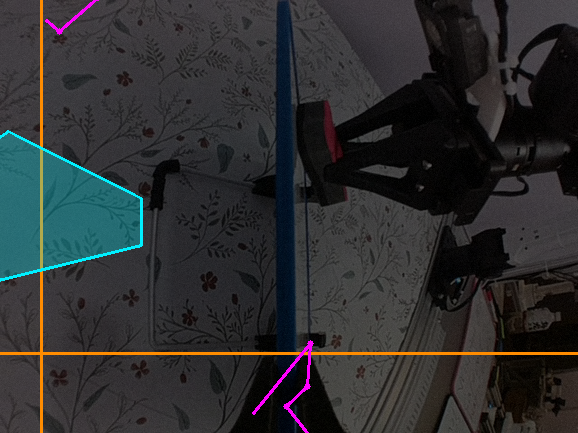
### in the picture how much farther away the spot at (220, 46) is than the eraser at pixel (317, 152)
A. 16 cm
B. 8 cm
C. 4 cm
A.

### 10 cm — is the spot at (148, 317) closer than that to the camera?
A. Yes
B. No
B.

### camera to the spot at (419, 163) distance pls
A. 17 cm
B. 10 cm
A.

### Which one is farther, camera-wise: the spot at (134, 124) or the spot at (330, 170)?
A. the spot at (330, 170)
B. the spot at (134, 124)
B.

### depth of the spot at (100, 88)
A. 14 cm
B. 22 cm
B.

